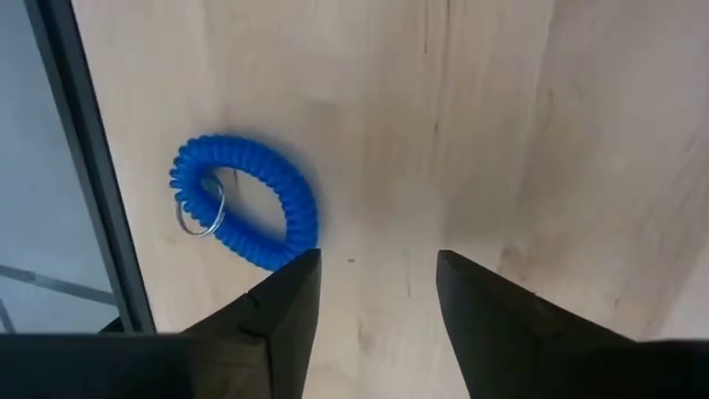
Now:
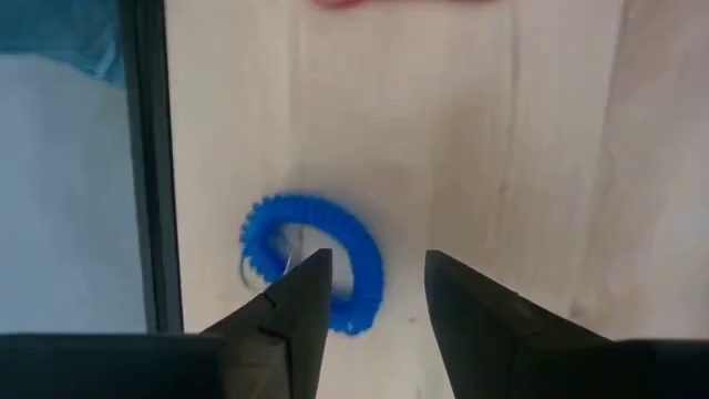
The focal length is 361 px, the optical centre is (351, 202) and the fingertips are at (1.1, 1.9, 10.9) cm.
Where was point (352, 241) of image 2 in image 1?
[283, 184]
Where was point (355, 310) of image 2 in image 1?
[289, 252]
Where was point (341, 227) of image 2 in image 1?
[271, 170]
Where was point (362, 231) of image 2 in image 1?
[293, 173]
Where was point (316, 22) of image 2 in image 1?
out of view
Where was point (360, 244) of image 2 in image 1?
[291, 187]
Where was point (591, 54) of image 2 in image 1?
out of view
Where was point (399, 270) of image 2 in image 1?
[333, 211]
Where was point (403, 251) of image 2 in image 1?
[336, 193]
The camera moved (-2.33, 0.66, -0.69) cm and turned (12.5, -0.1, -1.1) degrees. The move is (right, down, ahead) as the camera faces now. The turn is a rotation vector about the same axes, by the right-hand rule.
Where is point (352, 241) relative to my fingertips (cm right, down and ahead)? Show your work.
Match in image 1: (283, 184)
Lens distortion: small
With the camera's turn undone = (283, 184) rotated by (-12.5, 0.1, 1.1) degrees = (282, 262)
Disparity in x = 282 - 352 = -70 px
Pixels from centre = 282 - 351 = -69 px
Depth = (focal length · move right - pixels from centre · move ahead) / disparity = (361 · (-2.33) - (-69) · (-0.69)) / (-70) = (-841.13 - 47.61) / (-70) = -888.74 / (-70) = 12.7 cm
Right of the camera = (x - centre x) · depth / focal length = (352 - 351) · 12.7 / 361 = 0.0 cm
Down from the camera = (y - centre y) · depth / focal length = (241 - 202) · 12.7 / 361 = 1.4 cm
Offset = (right, down, depth) - fingertips = (0.0, 1.4, 12.7) - (1.1, 1.9, 10.9) = (-1.1, -0.5, 1.8) cm
Between the fingers? no
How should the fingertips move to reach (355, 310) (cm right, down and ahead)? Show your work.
Match in image 1: (289, 252)
Lens distortion: small
With the camera's turn undone = (289, 252) rotated by (-12.5, 0.1, 1.1) degrees = (284, 335)
Disparity in x = 284 - 355 = -71 px
Pixels from centre = 284 - 351 = -67 px
Depth = (focal length · move right - pixels from centre · move ahead) / disparity = (361 · (-2.33) - (-67) · (-0.69)) / (-71) = (-841.13 - 46.23) / (-71) = -887.36 / (-71) = 12.5 cm
Right of the camera = (x - centre x) · depth / focal length = (355 - 351) · 12.5 / 361 = 0.1 cm
Down from the camera = (y - centre y) · depth / focal length = (310 - 202) · 12.5 / 361 = 3.7 cm
Offset = (right, down, depth) - fingertips = (0.1, 3.7, 12.5) - (1.1, 1.9, 10.9) = (-1.0, 1.8, 1.6) cm
Between the fingers? no
